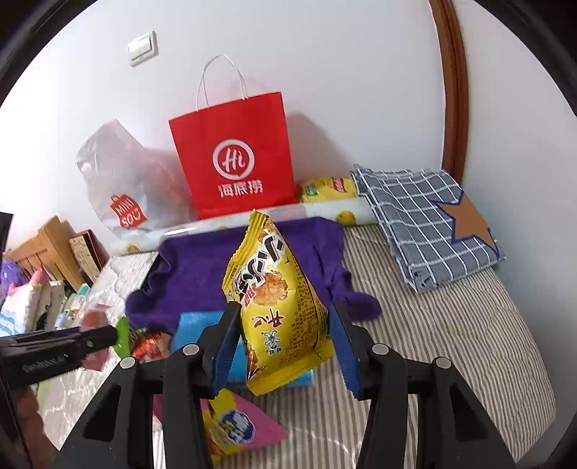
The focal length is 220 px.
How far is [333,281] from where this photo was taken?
0.294 metres

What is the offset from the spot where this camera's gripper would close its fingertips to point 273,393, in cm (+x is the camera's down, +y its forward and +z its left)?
(12.7, 8.7, 1.4)

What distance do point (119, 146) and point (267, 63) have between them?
372 millimetres

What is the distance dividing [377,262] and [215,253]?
303mm

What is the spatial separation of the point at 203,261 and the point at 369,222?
1.129 feet

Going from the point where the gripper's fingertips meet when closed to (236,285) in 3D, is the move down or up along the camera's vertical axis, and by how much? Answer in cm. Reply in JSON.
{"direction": "up", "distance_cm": 1.8}

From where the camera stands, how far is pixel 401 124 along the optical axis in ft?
1.487

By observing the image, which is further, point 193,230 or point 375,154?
point 375,154

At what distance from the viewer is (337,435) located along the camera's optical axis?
16.6 centimetres

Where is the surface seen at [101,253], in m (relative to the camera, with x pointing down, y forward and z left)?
(0.011, 0.696, 0.769)

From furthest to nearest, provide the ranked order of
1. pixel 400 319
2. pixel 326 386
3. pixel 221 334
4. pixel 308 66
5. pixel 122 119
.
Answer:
pixel 122 119, pixel 308 66, pixel 400 319, pixel 326 386, pixel 221 334

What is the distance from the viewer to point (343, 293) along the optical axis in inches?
10.78

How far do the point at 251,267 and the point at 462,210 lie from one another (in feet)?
1.587

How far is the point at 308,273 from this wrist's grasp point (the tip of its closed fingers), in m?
0.222

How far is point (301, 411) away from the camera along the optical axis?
0.639 ft

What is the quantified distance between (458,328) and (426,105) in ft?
1.790

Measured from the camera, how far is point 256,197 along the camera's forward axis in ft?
1.494

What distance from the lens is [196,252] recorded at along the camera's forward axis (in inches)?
16.95

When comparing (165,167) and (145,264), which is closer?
(145,264)

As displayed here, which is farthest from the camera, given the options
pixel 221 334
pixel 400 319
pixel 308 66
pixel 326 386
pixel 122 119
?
pixel 122 119

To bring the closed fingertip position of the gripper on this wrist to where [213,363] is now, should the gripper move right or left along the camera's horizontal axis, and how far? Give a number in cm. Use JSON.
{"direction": "left", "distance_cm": 2.6}

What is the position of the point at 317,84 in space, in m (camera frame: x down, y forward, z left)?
(-0.386, 0.406, -0.076)

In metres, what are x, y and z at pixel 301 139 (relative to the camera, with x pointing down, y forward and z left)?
(-0.271, 0.495, -0.040)

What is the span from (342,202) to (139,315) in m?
0.421

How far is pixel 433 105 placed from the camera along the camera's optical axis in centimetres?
40.2

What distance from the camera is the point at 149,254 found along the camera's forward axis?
1.520 ft

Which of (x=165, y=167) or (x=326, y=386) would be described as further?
(x=165, y=167)
